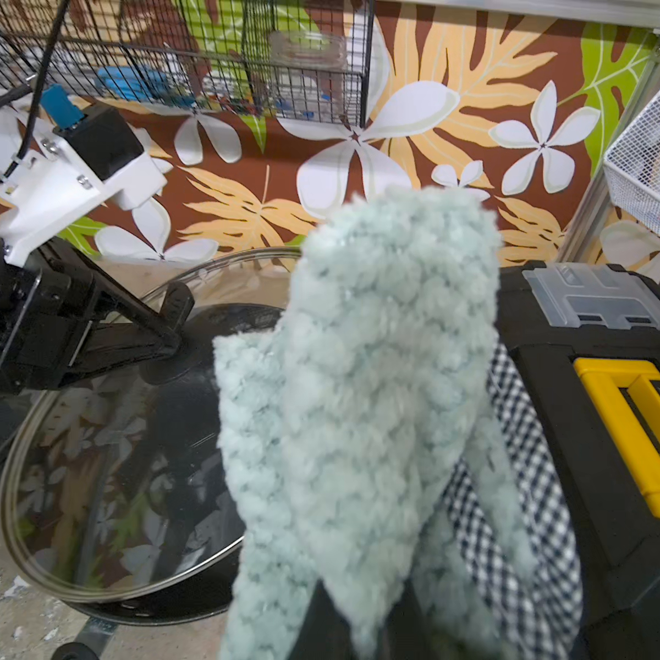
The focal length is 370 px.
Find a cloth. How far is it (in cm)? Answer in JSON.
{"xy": [380, 424], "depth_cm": 6.9}
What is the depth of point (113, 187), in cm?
20.7
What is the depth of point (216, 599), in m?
0.231
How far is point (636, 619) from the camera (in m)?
0.197
